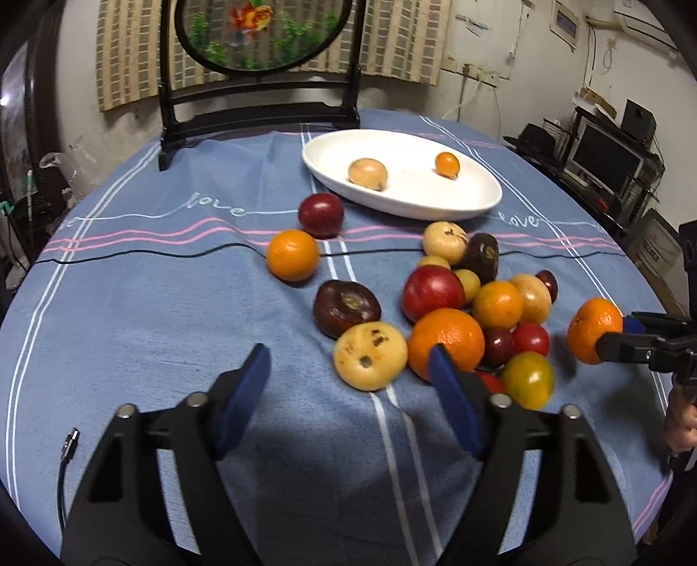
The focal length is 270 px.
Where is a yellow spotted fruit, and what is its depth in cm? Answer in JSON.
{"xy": [370, 355], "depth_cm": 12.7}
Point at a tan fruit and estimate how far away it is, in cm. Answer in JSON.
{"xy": [368, 173], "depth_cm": 27.1}
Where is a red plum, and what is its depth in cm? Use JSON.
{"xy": [321, 213], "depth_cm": 21.4}
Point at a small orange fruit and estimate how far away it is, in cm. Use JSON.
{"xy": [447, 164], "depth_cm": 33.2}
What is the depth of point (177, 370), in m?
0.130
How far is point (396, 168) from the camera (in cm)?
35.0
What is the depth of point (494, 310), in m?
0.154
